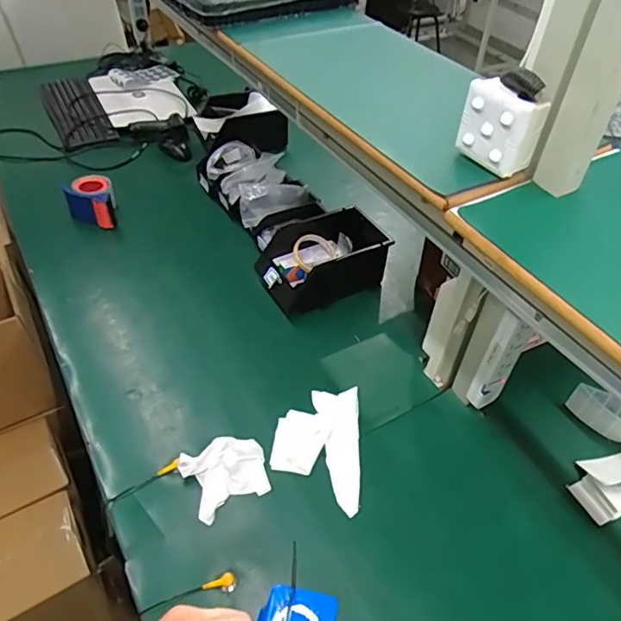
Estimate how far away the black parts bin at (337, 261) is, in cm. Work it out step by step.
Edge pixels: (262, 284), (389, 238)
True span ≈ 29.0 cm
Span in the image = √((389 − 262)² + (284 − 238)²) = 135 px
Focal length ≈ 510 px
Distance from the camera = focal length × true span ÷ span in the image = 510 × 29.0 ÷ 135 = 109.6 cm
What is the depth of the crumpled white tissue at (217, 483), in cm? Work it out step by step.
Edge pixels: (182, 477), (257, 443)
True span ≈ 12.6 cm
Span in the image = √((257 − 182)² + (477 − 443)²) = 82 px
Distance from the camera = focal length × true span ÷ span in the image = 510 × 12.6 ÷ 82 = 78.4 cm
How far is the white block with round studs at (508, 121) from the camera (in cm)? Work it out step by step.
Edge pixels: (500, 77), (470, 159)
True span ≈ 10.3 cm
Span in the image = √((500 − 470)² + (159 − 77)²) = 87 px
Distance from the camera = focal length × true span ÷ span in the image = 510 × 10.3 ÷ 87 = 60.4 cm
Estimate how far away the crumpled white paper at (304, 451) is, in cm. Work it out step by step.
Edge pixels: (351, 387), (351, 518)
True span ≈ 21.1 cm
Span in the image = 518 − 387 = 131 px
Distance from the camera = focal length × true span ÷ span in the image = 510 × 21.1 ÷ 131 = 82.1 cm
